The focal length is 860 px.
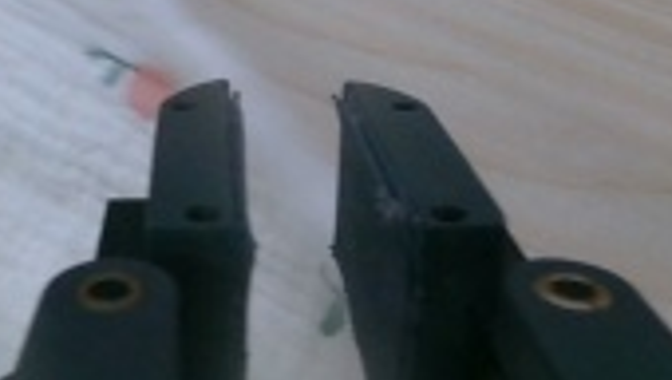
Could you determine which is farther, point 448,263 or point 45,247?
point 45,247

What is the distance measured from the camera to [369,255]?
9.0 cm

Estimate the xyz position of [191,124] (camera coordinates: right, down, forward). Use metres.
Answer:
(-0.016, -0.007, 0.094)

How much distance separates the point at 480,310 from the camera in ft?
0.262

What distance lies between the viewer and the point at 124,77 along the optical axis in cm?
19.8

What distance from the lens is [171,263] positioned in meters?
0.075

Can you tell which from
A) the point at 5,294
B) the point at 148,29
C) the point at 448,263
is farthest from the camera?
the point at 148,29

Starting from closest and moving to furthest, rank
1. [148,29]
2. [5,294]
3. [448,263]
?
[448,263]
[5,294]
[148,29]

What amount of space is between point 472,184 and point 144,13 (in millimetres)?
142

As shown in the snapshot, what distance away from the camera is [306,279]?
178 mm

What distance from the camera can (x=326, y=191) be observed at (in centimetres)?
18.8

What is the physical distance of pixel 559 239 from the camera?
18.0 cm

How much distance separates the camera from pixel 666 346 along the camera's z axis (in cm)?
6.8

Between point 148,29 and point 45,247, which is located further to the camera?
point 148,29

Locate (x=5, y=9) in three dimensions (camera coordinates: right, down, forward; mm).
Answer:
(-86, -47, 212)

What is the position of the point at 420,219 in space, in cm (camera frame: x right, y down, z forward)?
(0.7, 0.2, 7.8)

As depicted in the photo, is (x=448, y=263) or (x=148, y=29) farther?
(x=148, y=29)

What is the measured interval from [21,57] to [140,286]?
0.508 ft

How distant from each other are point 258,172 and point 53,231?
47 millimetres

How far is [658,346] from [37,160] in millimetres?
154

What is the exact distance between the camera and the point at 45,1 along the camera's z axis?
0.695ft

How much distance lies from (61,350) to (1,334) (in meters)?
0.125
